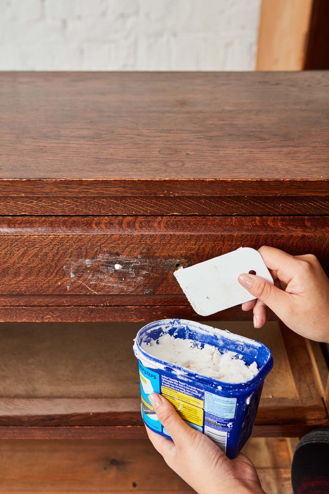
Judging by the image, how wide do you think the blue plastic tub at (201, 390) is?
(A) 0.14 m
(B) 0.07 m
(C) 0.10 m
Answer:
A
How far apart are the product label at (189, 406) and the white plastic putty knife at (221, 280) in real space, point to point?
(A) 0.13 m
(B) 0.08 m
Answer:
A
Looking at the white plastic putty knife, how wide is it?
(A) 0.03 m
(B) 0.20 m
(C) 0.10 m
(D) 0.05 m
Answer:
D
